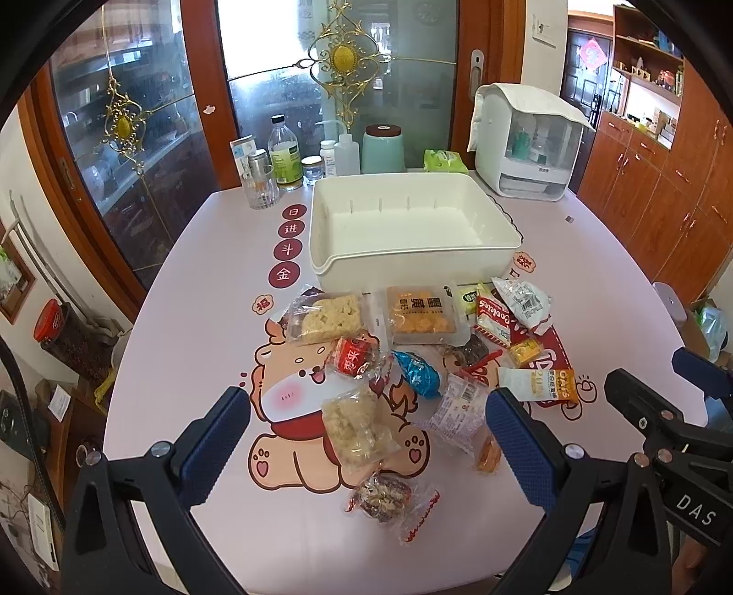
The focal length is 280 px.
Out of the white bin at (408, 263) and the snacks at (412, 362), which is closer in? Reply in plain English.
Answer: The snacks, I think.
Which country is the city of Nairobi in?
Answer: Nairobi is in Kenya.
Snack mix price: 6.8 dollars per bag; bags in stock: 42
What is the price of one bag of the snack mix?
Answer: 6.8 dollars per bag
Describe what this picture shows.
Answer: Two gripper arms reach over a table with a cartoon-printed cover, where assorted packaged snacks lie in front of an empty white plastic bin, with bottles and glass-paneled doors behind.
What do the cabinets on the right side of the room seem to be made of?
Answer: Brown wood
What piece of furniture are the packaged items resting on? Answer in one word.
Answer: Table
